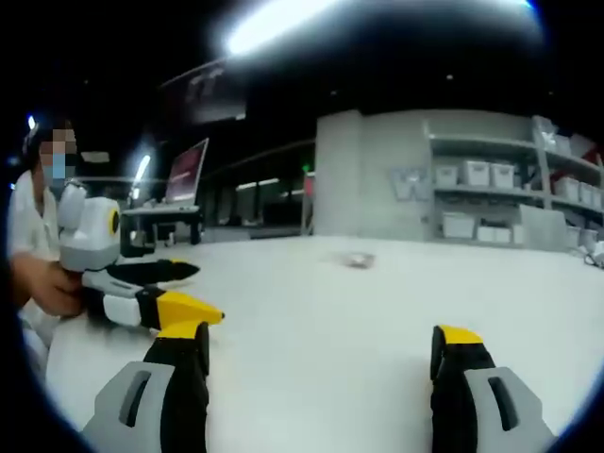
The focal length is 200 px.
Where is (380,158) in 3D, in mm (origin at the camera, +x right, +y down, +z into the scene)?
(950, -1142, 2667)

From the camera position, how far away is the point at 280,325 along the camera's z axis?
17.9cm

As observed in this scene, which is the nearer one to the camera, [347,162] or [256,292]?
[256,292]

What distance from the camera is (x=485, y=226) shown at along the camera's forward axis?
1.912 meters

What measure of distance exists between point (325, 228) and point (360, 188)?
0.792 m

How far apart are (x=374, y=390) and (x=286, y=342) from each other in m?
0.083

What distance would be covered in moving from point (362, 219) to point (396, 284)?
2640mm

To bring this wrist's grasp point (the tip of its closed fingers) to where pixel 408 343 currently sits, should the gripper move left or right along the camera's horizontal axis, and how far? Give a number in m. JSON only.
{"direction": "right", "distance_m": 0.068}

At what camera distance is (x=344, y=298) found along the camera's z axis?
0.824 ft

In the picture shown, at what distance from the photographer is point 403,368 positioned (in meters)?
0.109

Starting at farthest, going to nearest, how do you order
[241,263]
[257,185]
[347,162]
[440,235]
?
1. [257,185]
2. [347,162]
3. [440,235]
4. [241,263]

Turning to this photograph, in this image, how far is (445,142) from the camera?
1.736m

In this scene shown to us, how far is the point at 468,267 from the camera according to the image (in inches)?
14.55

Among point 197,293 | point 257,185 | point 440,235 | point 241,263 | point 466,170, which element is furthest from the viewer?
point 257,185

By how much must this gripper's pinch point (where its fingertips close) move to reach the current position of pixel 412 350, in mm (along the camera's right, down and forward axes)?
(67, 37, 1)

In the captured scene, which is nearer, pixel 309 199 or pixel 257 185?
pixel 309 199

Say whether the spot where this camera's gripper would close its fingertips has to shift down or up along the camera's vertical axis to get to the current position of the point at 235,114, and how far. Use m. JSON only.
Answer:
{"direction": "up", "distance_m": 0.459}

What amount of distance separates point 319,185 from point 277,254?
2.544 metres

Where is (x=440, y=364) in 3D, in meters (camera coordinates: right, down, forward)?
(0.058, 0.060, 0.065)

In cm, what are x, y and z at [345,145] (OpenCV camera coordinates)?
(44.1, -132.4, 270.5)

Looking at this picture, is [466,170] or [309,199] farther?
[309,199]

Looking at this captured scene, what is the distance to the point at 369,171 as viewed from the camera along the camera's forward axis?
9.103 ft

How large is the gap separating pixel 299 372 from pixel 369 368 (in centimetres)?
4.8

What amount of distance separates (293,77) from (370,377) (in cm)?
278.4

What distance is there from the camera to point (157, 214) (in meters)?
0.457

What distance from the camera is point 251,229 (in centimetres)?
229.5

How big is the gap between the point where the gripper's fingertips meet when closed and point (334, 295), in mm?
137
